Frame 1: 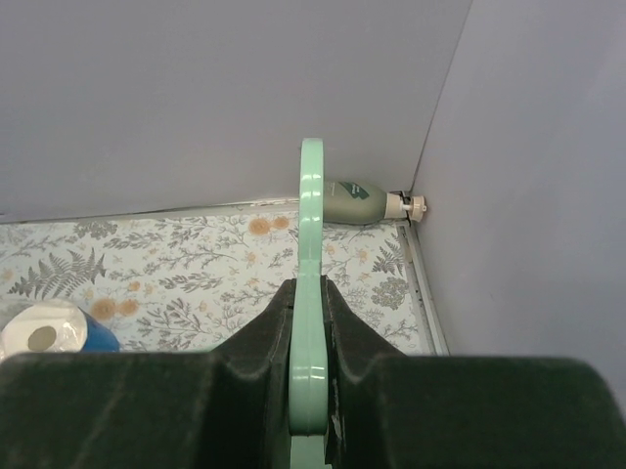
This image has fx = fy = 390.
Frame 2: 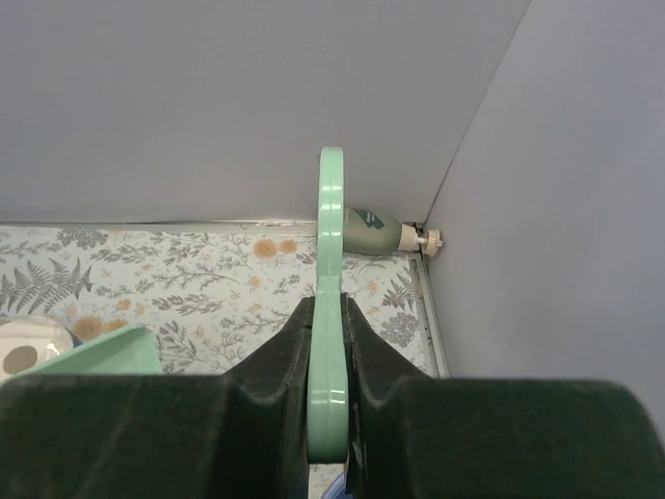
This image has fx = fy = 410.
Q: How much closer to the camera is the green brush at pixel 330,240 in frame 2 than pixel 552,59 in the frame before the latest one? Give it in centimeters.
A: 18.9 cm
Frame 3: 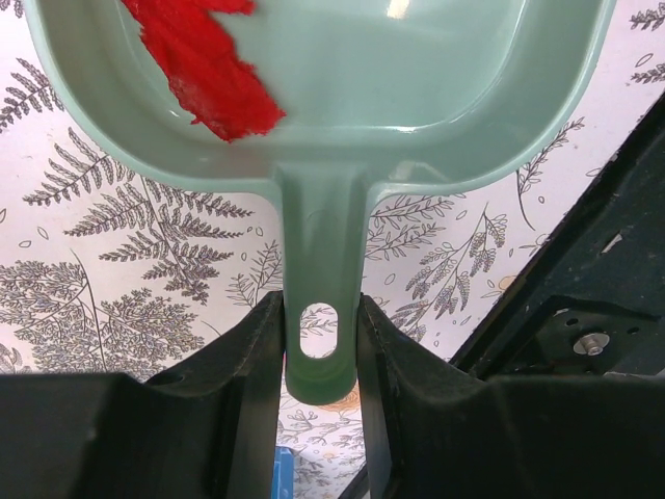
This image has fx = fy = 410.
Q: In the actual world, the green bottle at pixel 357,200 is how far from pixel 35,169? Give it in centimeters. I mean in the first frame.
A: 54.6 cm
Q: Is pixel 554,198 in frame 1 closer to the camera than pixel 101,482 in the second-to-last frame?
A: nope
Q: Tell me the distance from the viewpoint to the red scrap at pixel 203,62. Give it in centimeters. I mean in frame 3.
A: 12.2 cm
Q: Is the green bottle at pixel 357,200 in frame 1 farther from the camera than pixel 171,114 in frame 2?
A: yep
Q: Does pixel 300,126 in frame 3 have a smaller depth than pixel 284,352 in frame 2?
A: nope
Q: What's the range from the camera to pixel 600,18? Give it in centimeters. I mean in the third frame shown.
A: 10.1 cm
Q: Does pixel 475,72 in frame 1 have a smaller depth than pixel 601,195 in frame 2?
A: nope
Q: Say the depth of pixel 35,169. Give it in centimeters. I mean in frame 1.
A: 63.8 cm
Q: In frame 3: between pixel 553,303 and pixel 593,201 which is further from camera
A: pixel 553,303
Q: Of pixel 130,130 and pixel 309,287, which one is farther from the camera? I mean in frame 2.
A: pixel 309,287
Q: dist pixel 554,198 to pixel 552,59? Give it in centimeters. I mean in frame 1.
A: 12.4 cm
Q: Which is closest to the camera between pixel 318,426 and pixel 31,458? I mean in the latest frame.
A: pixel 31,458
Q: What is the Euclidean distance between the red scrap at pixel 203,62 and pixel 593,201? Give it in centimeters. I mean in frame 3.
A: 17.1 cm
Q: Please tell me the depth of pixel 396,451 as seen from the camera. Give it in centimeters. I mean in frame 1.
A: 3.2 cm
